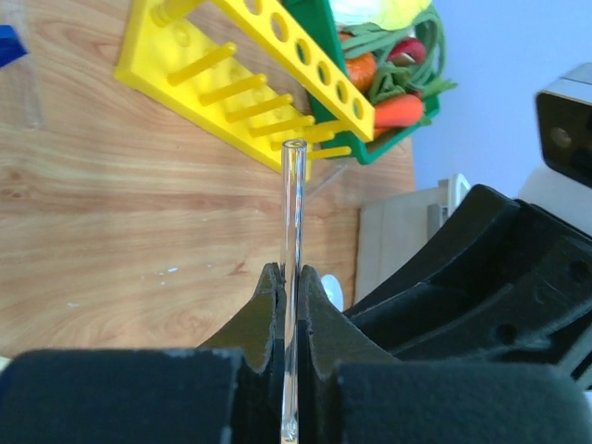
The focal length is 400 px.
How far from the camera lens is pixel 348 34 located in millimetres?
476

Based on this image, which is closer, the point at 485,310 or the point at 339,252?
the point at 485,310

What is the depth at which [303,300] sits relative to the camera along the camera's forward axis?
106 mm

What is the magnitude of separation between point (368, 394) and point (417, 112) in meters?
0.591

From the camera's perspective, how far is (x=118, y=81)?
0.954ft

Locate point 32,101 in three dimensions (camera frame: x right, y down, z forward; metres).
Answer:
(-0.161, -0.074, 0.242)

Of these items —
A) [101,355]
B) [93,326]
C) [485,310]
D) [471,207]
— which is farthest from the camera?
[93,326]

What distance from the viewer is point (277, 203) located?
1.416 feet

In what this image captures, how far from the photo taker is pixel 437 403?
32 millimetres

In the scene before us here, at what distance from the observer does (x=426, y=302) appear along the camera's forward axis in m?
0.173

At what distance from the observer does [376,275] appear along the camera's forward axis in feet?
1.727

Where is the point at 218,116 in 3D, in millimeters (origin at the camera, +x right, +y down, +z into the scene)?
(-68, -93, 351)

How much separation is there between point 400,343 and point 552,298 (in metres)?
0.064

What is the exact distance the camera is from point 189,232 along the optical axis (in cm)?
33.3

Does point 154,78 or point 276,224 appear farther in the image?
point 276,224

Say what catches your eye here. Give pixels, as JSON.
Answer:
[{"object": "glass tube", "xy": [292, 204]}]

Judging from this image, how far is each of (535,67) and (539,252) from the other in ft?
2.328

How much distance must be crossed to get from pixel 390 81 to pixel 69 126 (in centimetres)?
42.3
